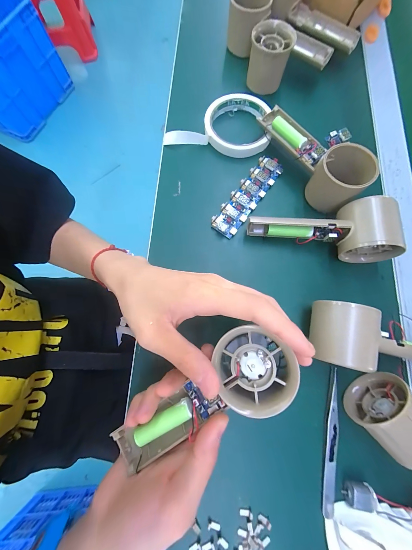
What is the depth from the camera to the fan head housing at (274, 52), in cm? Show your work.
Edge pixels: (280, 20), (253, 92)
Physical span across the line of sight ~ 10.9 cm
Span in the image = sqrt((280 - 253)**2 + (92 - 20)**2) = 77 px
Focal length ~ 210 px
Depth = focal length * physical span / span in the image = 210 * 10.9 / 77 = 29.7 cm
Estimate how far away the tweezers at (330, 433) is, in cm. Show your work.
Edge pixels: (335, 368), (327, 519)
Physical span across the line of sight ~ 15.1 cm
Span in the image = sqrt((335 - 327)**2 + (519 - 368)**2) = 151 px
Depth = focal length * physical span / span in the image = 210 * 15.1 / 151 = 21.0 cm
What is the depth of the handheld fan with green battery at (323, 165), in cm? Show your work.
Edge pixels: (275, 105), (344, 204)
Physical span across the line of sight ~ 14.7 cm
Span in the image = sqrt((344 - 275)**2 + (204 - 105)**2) = 121 px
Depth = focal length * physical span / span in the image = 210 * 14.7 / 121 = 25.5 cm
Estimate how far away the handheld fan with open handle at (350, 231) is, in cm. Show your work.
Edge pixels: (247, 235), (399, 209)
Physical span across the line of sight ~ 17.0 cm
Span in the image = sqrt((399 - 247)**2 + (235 - 209)**2) = 154 px
Depth = focal length * physical span / span in the image = 210 * 17.0 / 154 = 23.2 cm
